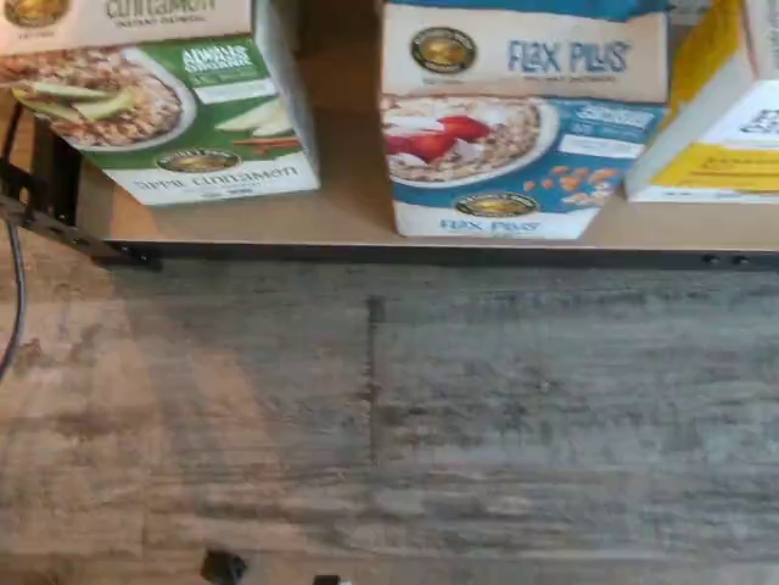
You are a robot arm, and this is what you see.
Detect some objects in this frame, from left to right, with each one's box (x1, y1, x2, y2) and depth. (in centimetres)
- green cinnamon oatmeal box: [0, 0, 319, 205], 38.5 cm
- blue flax oatmeal box: [381, 0, 668, 239], 33.4 cm
- yellow and white box: [626, 0, 779, 204], 38.6 cm

